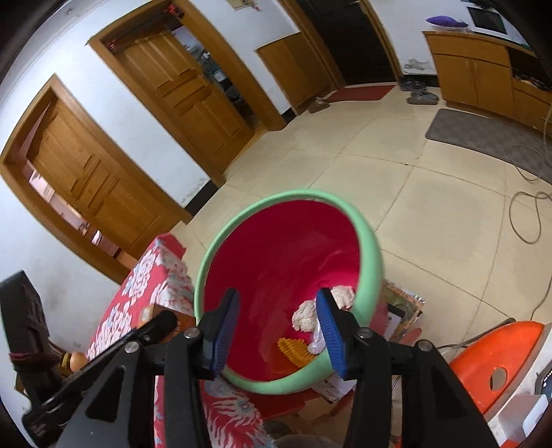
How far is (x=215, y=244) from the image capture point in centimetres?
31.1

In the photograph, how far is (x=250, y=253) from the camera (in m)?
0.337

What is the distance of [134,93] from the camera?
109.8 cm

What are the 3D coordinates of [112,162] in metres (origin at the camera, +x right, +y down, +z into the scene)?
(-1.464, -0.688, 1.376)

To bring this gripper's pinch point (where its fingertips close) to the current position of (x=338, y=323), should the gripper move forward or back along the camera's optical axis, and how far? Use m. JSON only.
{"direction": "back", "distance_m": 0.044}

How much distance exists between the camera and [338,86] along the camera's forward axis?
6.670 feet

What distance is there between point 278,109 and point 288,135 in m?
0.416

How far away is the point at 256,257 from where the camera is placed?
34.6cm

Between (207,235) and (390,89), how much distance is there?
2.154 metres

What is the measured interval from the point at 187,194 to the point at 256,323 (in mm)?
1675

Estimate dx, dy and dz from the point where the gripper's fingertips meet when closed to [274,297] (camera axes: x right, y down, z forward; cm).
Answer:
(-0.5, 7.5, 26.7)

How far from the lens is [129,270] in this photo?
1.779m

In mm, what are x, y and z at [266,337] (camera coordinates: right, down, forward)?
(-18, 177, 354)

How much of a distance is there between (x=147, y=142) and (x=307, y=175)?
130.0 cm

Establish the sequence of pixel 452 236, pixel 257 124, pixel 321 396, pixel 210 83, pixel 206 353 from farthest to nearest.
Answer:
pixel 257 124 → pixel 210 83 → pixel 452 236 → pixel 321 396 → pixel 206 353

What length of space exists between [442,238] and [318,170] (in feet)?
2.771

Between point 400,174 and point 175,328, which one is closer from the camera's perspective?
point 175,328

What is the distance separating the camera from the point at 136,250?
197.2 cm

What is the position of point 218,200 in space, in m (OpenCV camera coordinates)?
(-0.494, -0.330, 1.735)

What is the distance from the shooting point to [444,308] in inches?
18.67

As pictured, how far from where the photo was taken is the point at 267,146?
6.241 ft

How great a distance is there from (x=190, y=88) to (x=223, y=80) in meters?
1.453

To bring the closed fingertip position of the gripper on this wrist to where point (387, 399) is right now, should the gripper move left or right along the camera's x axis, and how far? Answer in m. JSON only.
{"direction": "right", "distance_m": 0.031}

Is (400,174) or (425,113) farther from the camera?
(425,113)

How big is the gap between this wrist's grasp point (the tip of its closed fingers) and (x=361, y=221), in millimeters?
107

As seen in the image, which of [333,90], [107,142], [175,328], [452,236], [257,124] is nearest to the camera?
[175,328]

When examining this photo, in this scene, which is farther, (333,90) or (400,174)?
(333,90)
